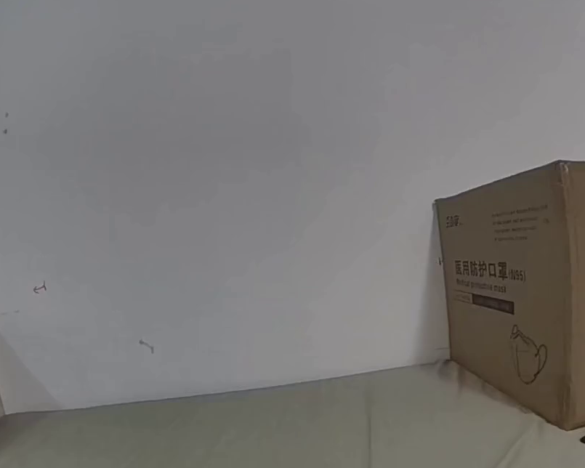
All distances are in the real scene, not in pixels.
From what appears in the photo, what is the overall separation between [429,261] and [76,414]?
114.7 centimetres

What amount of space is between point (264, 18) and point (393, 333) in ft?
3.448

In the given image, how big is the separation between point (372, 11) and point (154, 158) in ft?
2.700

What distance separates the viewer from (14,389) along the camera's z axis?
1107 millimetres

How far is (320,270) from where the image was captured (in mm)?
1178

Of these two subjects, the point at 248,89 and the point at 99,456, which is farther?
the point at 248,89

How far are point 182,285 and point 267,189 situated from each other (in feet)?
1.203

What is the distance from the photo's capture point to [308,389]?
3.499ft

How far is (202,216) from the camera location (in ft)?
3.845

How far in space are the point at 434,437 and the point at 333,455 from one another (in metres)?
0.196

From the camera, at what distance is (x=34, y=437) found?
0.853 m

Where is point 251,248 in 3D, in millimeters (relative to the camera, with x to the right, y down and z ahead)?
(-117, 39, 1173)

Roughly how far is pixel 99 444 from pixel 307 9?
1.356 meters

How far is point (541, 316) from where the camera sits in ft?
2.322

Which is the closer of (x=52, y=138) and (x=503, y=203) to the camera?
(x=503, y=203)

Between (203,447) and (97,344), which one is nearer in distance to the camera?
(203,447)

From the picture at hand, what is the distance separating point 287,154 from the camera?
119.2cm

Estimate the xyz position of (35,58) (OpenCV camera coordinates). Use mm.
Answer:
(-861, -638, 1180)

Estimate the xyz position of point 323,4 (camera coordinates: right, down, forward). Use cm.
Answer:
(9.7, -74.4, 122.2)

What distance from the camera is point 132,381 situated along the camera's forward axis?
3.721 feet

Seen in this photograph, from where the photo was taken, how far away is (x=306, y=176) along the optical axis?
3.909 ft
